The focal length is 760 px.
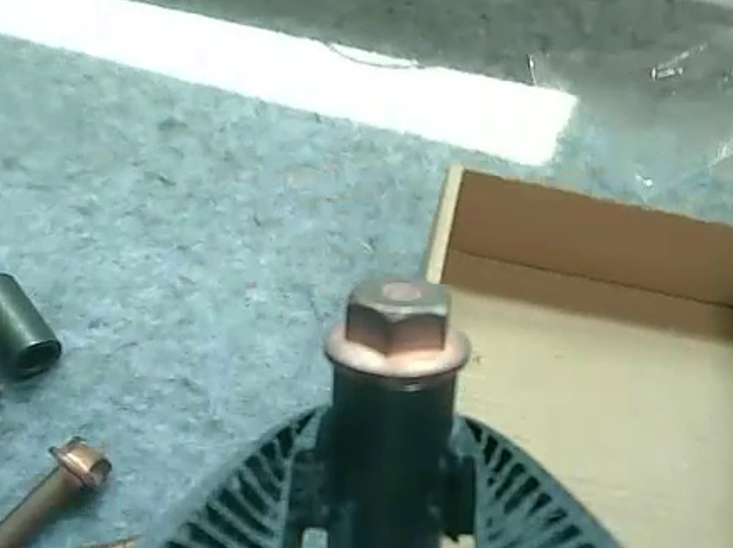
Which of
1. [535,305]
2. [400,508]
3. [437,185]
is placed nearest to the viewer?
[400,508]

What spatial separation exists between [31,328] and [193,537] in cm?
18.7

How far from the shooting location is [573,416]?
0.271m

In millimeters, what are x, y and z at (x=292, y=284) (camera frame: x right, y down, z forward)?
(-28, 4, 294)

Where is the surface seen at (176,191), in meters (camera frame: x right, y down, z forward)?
(-0.076, -0.033, 0.315)

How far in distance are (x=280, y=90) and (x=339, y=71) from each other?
0.101 ft

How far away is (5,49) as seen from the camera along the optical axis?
1.157 ft

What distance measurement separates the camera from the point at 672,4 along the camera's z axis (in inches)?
16.58

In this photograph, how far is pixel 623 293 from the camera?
0.990 feet

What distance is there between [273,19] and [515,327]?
20.0cm

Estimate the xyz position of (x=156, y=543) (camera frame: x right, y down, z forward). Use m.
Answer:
(-0.025, 0.032, 0.092)

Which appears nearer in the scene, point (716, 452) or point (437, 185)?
point (716, 452)

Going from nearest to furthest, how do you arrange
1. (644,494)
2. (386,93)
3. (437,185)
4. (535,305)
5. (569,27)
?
(644,494), (535,305), (437,185), (386,93), (569,27)

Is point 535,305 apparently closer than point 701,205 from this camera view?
Yes

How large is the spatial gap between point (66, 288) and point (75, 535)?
90mm

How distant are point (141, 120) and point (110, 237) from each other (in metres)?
0.063

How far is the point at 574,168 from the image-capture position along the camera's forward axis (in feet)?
1.122

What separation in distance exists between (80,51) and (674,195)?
10.80 inches

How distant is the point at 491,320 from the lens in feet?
0.953

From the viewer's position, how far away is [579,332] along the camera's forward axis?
0.290 metres

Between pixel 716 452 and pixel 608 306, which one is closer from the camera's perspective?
pixel 716 452

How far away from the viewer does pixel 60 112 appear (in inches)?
13.16

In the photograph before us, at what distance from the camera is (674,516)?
253 millimetres
